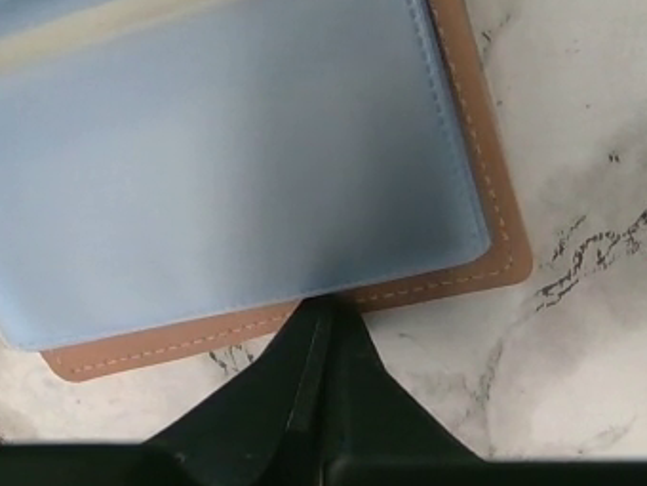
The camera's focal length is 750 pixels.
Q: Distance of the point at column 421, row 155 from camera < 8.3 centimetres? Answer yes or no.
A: no
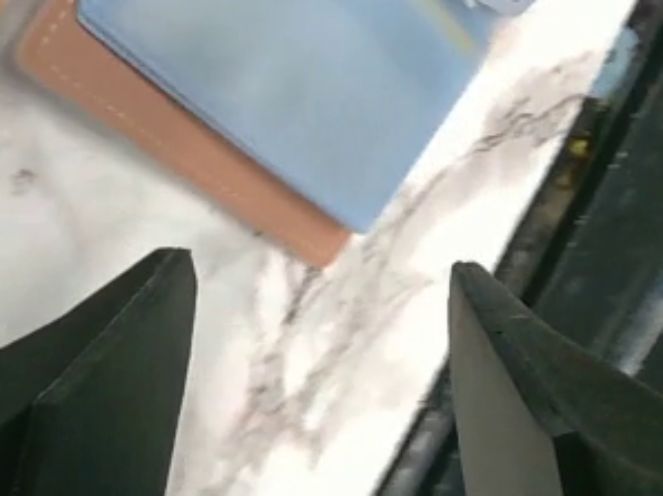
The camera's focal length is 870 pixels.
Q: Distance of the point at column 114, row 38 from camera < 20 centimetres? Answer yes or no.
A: yes
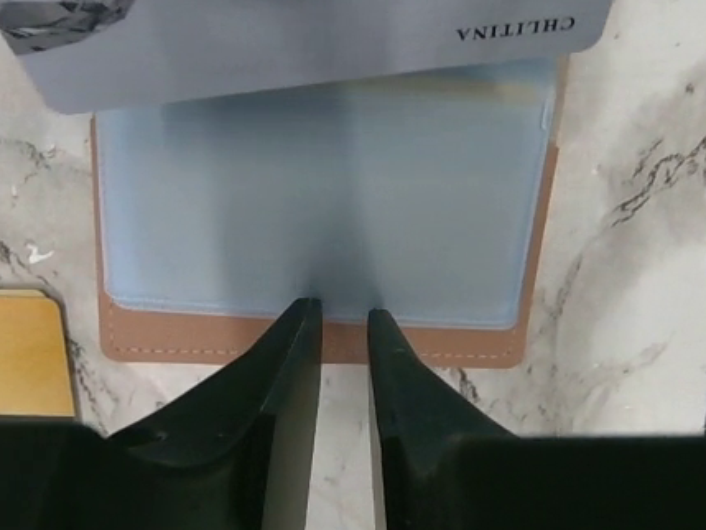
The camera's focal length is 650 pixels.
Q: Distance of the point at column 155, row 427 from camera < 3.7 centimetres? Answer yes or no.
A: no
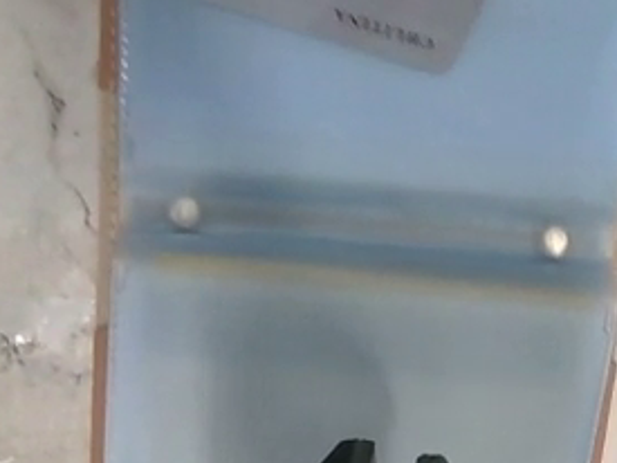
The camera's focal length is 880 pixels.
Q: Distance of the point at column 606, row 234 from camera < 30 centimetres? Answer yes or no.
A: yes
